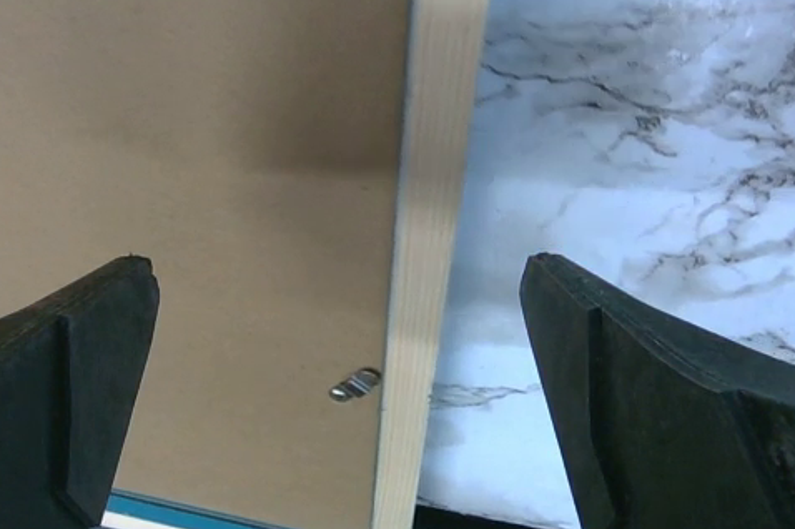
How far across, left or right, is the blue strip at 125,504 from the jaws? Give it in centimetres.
left 10.2 cm
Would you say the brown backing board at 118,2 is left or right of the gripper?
left
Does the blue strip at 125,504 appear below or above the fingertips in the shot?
below
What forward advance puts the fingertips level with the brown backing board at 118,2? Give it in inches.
2.3 in
